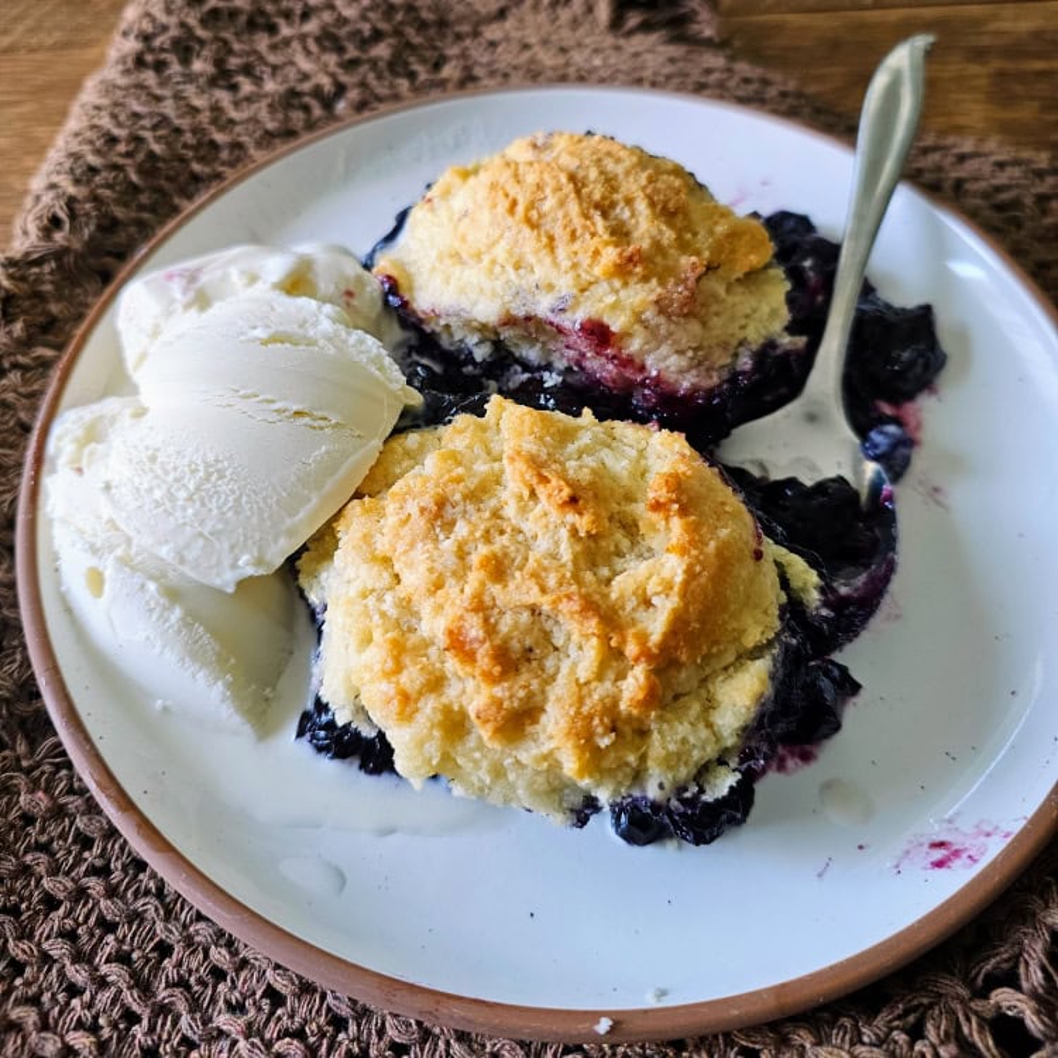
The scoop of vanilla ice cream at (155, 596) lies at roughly 30 centimeters from the camera.
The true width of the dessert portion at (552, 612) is 9 centimeters.
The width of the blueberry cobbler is 10 centimeters.
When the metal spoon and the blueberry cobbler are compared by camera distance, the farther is the metal spoon.
